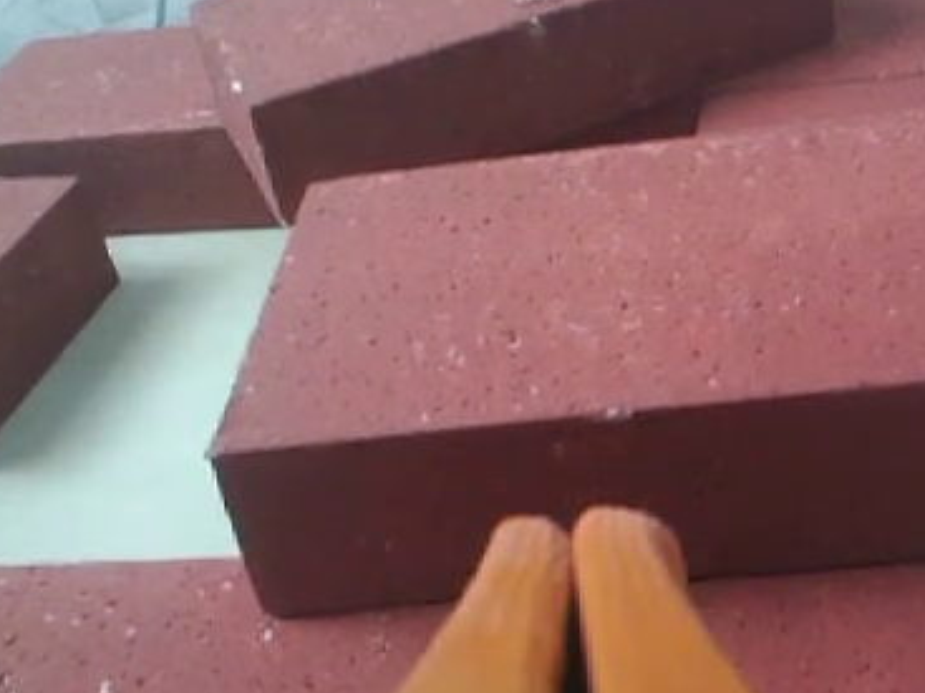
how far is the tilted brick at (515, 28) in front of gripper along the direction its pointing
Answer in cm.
34.5 cm
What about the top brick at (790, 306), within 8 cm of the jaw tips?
no
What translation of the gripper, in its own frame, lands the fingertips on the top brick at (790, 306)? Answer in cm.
right: 4.9 cm, down: 3.3 cm and forward: 16.0 cm
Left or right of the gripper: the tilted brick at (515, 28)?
left
